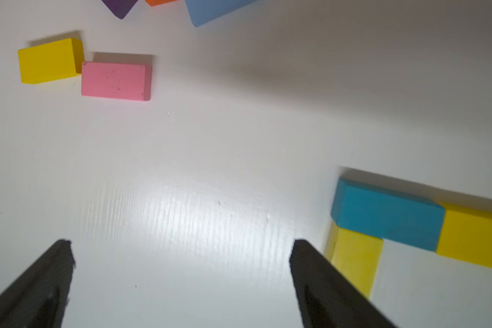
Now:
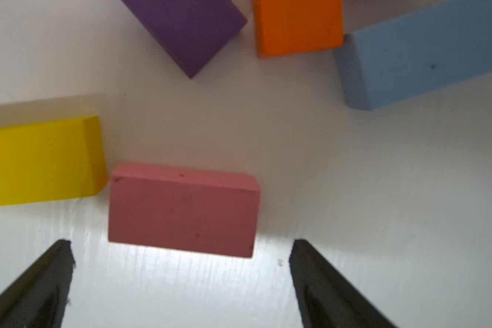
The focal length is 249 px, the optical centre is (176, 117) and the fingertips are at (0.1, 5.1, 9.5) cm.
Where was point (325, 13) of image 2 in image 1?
out of view
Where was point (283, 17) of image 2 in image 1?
out of view
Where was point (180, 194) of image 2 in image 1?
[110, 69]
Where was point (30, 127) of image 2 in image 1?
[49, 42]
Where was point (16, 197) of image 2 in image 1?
[45, 75]
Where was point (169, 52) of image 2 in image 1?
[105, 5]
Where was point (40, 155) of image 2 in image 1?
[53, 54]
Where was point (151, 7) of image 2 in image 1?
out of view
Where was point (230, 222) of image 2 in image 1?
[133, 81]
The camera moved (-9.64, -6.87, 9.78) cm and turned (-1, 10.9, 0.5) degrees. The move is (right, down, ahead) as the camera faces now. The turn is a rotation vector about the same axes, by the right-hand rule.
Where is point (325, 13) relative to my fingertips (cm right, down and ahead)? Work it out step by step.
Match in image 1: out of view, so can't triangulate
Depth ≈ 9.1 cm
Right of the camera ≈ 5.4 cm
Down from the camera ≈ -3.5 cm
Offset = (right, down, depth) − fingertips = (5.4, -3.5, 9.1) − (0.1, 5.1, 9.5) = (5.3, -8.6, -0.4) cm
Would closing now pinch that exact spot? no
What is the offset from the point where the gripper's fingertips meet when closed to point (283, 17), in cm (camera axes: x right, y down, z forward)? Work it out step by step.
Match in image 1: out of view, so can't triangulate
Depth ≈ 9.1 cm
Right of the camera ≈ 3.9 cm
Down from the camera ≈ -3.4 cm
Offset = (right, down, depth) − fingertips = (3.9, -3.4, 9.1) − (0.1, 5.1, 9.5) = (3.8, -8.5, -0.4) cm
Would closing now pinch that exact spot? no
